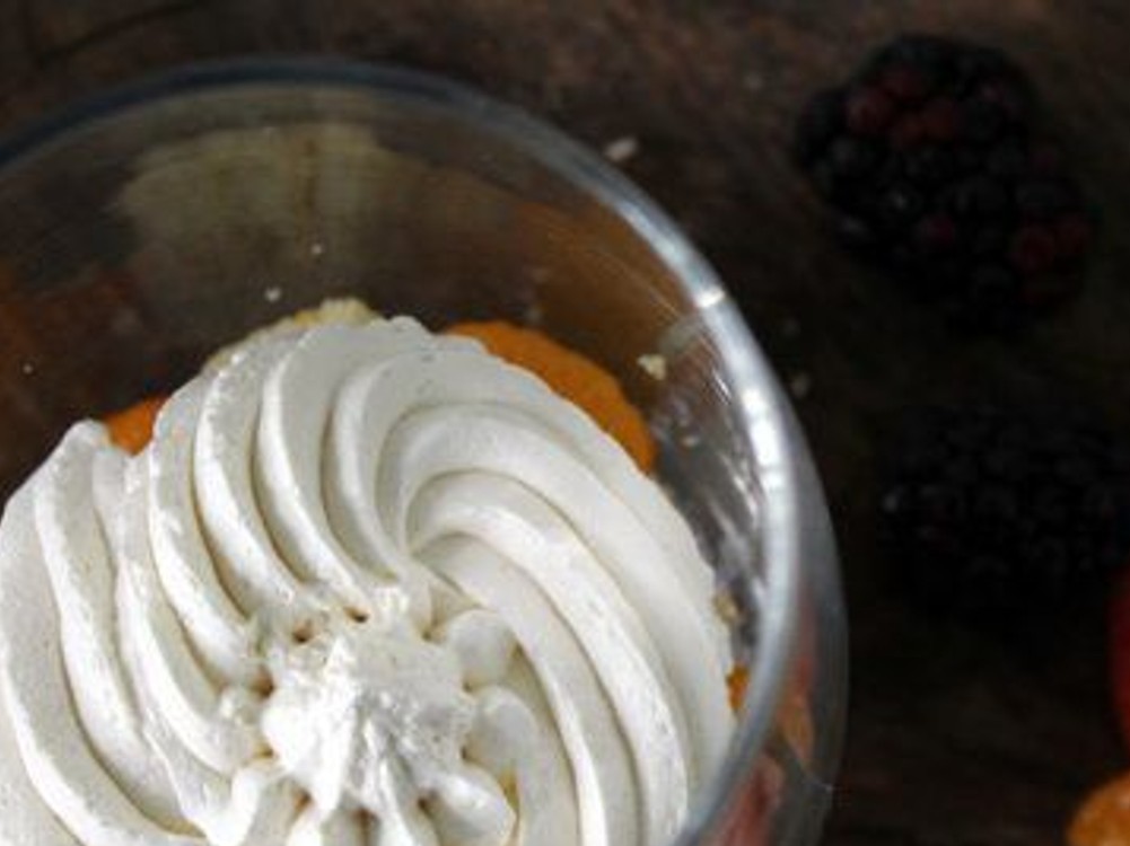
The real width of the blackberry near x=949, y=182 is roughly 2 centimetres.
The blackberry near x=949, y=182 and the trifle dessert near x=334, y=684 sit about 9 centimetres from each other.
The camera is separated from the blackberry near x=949, y=182 by 43 centimetres.
